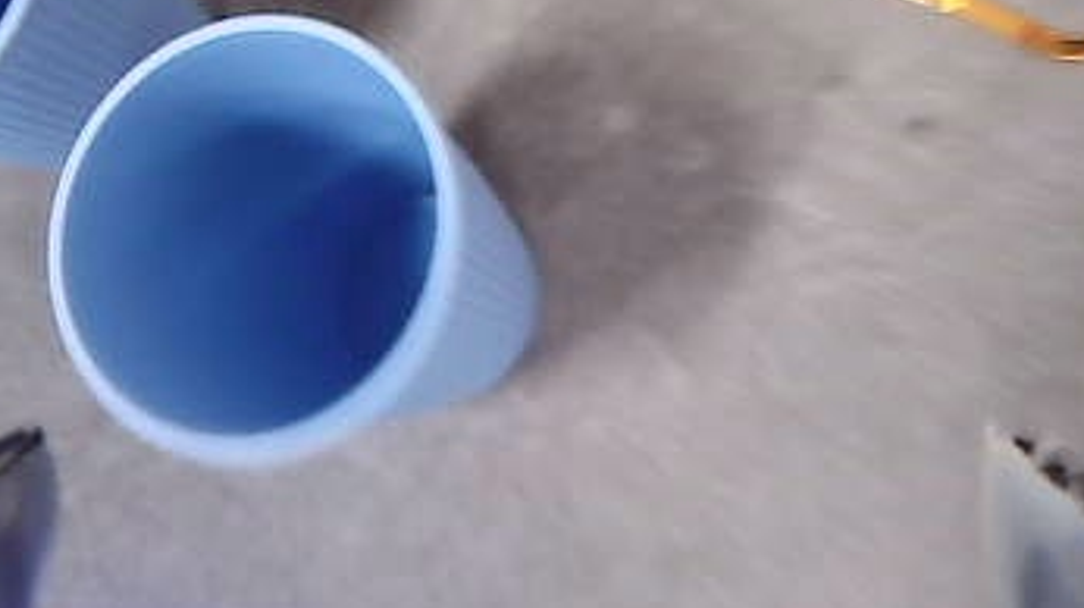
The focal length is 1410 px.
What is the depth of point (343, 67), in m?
0.280
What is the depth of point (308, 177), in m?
0.341
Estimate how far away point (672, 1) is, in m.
0.363
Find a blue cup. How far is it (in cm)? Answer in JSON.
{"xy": [289, 271], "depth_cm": 34.8}
